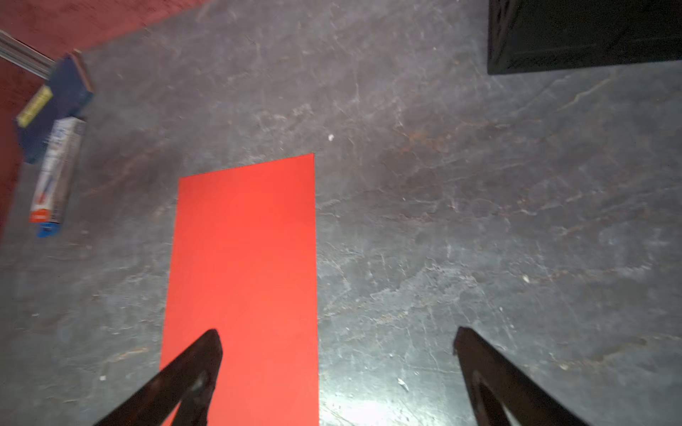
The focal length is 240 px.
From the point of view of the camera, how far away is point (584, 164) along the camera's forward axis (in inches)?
8.33

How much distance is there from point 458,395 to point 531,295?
0.102 metres

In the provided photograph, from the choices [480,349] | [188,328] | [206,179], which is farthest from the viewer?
[206,179]

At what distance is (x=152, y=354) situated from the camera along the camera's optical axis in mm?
301

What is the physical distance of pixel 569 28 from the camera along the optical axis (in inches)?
7.56

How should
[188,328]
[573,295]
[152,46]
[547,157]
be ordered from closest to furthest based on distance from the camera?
[573,295], [547,157], [188,328], [152,46]

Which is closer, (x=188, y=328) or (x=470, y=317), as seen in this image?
(x=470, y=317)

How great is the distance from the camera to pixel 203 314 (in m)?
0.292

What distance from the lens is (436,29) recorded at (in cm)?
27.8

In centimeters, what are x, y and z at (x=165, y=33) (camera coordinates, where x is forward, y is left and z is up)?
(42.9, 30.9, 29.3)

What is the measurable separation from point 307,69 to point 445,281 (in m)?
0.293

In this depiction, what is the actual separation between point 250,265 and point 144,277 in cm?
17.1

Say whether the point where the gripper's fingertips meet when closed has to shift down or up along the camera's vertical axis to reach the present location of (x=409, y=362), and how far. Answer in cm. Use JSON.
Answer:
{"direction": "down", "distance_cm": 8.2}

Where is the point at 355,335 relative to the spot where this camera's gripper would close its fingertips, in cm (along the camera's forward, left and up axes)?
(14.3, -1.7, -6.7)

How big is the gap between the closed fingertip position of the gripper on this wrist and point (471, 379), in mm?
49

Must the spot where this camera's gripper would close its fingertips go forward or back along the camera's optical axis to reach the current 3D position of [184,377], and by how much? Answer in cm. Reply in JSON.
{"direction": "back", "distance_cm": 2.1}

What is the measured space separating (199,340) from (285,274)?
0.619 ft

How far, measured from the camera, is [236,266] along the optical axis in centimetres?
29.2

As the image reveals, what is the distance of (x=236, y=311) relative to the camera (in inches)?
11.03

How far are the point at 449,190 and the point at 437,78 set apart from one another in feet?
0.396

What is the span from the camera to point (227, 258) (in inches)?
11.73

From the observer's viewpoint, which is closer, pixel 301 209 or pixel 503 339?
pixel 503 339

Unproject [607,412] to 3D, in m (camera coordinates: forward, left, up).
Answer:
(0.177, -0.201, -0.141)

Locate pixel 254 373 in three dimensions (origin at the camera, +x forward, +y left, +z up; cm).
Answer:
(25.9, 9.0, -16.7)

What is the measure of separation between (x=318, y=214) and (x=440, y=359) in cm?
17.6

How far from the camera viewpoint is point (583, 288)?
0.195 m

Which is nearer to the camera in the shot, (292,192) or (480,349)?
(480,349)
